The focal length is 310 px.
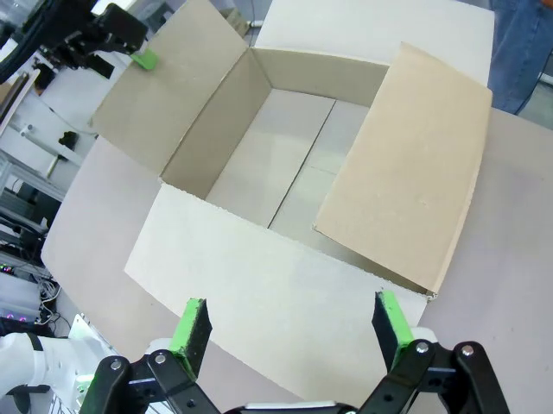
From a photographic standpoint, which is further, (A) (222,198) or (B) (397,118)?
(A) (222,198)

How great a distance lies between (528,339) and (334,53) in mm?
411

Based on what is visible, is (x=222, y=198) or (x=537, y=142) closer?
(x=537, y=142)

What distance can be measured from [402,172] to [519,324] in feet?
0.708

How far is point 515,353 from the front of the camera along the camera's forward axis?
0.776ft

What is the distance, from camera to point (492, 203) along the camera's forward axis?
1.000 feet

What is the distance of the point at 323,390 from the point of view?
23.5 centimetres

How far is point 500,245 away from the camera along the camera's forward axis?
285mm

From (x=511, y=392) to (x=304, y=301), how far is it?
25.4 centimetres

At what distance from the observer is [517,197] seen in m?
0.291

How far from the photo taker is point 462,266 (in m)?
0.301

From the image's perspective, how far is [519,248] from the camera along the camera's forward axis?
272 mm

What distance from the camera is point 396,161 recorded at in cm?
25.5

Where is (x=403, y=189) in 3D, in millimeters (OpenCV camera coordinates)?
(112, -24, 250)

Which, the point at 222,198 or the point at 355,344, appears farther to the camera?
the point at 222,198

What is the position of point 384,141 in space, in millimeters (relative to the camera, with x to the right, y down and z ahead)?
(100, -67, 260)

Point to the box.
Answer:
(294, 147)

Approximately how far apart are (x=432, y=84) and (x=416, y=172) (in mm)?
98
